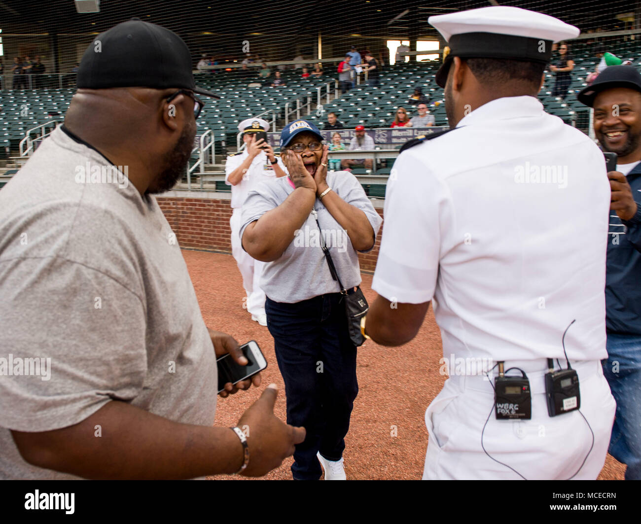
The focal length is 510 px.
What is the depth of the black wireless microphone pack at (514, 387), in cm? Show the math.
Endpoints: (503, 362), (503, 419)
True size ≈ 13.8 cm
Size in pixels = 419 − 362 = 57 px
Depth = focal length × true size ÷ size in pixels = 510 × 13.8 ÷ 57 = 123.5 cm
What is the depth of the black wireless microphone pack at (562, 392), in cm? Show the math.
Endpoints: (562, 369), (562, 414)
True size ≈ 10.9 cm
Size in pixels = 414 − 369 = 45 px
Depth = focal length × true size ÷ size in pixels = 510 × 10.9 ÷ 45 = 123.5 cm
